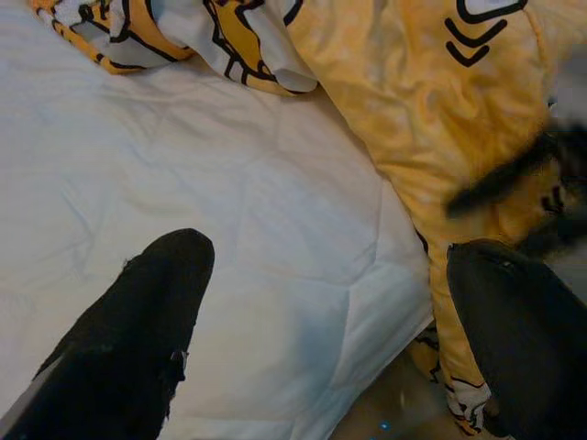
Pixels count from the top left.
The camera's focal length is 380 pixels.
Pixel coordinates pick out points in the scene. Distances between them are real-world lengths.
### Measure the straight-line distance from the spot at (x=154, y=399) to the spot at (x=164, y=200).
0.281 metres

### Say which is more distant from the camera: the spot at (x=154, y=399) or the spot at (x=273, y=261).
the spot at (x=273, y=261)

### I need to know: is the spot at (x=160, y=286) over 0.04 metres from the camera? Yes or no?
yes

### I'm trying to tell which is farther from the camera, the spot at (x=291, y=345) or the spot at (x=38, y=46).
the spot at (x=38, y=46)

### How far from the camera would you say the spot at (x=448, y=192) is?
0.303 metres

